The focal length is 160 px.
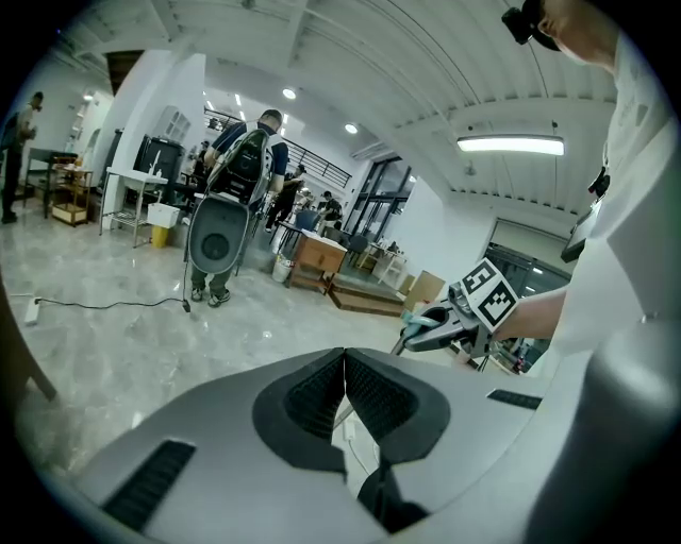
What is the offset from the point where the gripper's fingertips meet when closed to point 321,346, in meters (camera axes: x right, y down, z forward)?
(-0.176, 0.616, 1.203)

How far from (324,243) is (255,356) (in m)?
1.467

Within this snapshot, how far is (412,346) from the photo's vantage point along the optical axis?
0.780 feet

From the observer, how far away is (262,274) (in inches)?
80.87

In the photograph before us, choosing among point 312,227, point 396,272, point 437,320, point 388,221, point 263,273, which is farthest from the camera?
point 388,221

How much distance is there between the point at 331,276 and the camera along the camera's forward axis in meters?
2.306

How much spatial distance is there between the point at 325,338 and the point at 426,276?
7.812 ft

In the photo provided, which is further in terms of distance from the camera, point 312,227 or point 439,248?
point 439,248

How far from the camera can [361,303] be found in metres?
2.382

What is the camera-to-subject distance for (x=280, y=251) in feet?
7.590

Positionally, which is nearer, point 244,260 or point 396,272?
point 244,260

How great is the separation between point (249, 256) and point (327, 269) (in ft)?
3.590

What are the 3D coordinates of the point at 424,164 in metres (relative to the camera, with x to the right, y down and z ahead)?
(1.490, -1.915, 2.408)

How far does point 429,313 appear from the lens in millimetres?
276

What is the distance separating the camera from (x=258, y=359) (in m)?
0.910

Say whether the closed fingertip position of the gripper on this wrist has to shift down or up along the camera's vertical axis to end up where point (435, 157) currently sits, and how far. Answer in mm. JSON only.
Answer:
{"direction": "up", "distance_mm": 1969}

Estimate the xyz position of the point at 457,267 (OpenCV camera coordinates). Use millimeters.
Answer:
(2162, -53, 2636)

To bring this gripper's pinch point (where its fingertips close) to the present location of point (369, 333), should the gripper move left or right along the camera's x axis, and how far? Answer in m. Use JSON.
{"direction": "right", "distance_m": 0.339}

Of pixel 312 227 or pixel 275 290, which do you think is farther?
pixel 312 227

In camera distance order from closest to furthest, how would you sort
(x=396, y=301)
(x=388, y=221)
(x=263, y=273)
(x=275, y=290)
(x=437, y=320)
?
(x=437, y=320) < (x=275, y=290) < (x=263, y=273) < (x=396, y=301) < (x=388, y=221)

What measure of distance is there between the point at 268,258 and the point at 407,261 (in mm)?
2954

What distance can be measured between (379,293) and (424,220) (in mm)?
2141

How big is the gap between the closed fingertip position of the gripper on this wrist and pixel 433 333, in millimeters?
188

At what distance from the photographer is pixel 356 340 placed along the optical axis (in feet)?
5.331

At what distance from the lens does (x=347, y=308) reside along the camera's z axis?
2187 millimetres

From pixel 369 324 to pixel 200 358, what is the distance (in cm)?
184.1

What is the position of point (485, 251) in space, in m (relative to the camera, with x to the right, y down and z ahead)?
(2.621, -0.342, 2.338)
